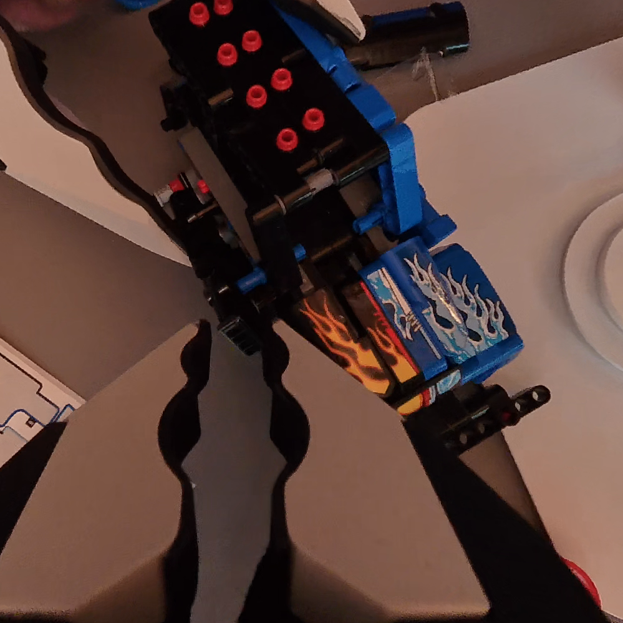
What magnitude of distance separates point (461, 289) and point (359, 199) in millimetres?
42

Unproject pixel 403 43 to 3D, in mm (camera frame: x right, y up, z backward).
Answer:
(38, 119, -256)

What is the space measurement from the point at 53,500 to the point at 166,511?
0.70 inches

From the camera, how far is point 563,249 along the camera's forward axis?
0.768 ft

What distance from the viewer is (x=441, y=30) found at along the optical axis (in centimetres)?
25.7

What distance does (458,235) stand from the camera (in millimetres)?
234

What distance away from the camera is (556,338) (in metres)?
0.22

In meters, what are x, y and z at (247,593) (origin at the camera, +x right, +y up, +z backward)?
(-0.025, -0.112, -0.184)

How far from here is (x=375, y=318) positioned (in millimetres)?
155

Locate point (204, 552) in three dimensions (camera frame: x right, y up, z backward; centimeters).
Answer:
(-4.3, -9.8, -18.8)

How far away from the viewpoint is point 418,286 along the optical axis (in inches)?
6.28

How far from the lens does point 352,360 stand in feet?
0.50

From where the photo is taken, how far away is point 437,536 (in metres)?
0.07

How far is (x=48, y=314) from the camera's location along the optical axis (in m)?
0.22
